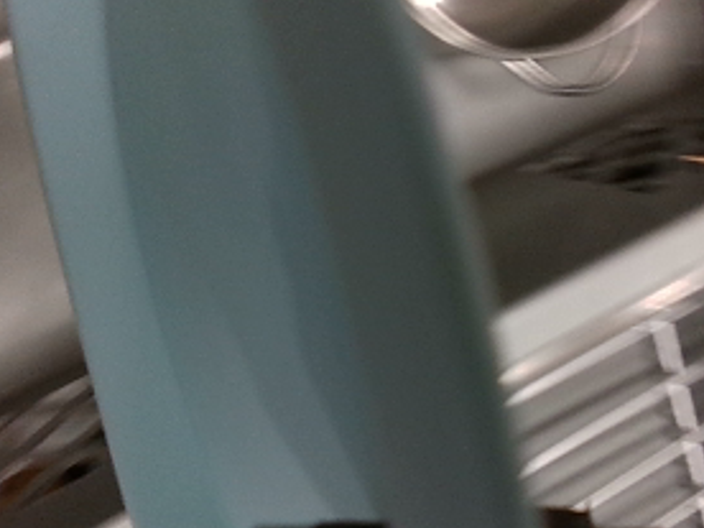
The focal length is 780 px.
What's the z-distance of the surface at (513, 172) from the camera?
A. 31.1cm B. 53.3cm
A
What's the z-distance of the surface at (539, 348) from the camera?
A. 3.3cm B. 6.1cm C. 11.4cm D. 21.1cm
D
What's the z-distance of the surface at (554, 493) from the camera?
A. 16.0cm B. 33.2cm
B
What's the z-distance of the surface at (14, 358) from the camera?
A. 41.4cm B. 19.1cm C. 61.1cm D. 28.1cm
D
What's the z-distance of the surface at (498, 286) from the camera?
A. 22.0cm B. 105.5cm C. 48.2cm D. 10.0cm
A
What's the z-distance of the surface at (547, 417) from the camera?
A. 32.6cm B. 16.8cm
A
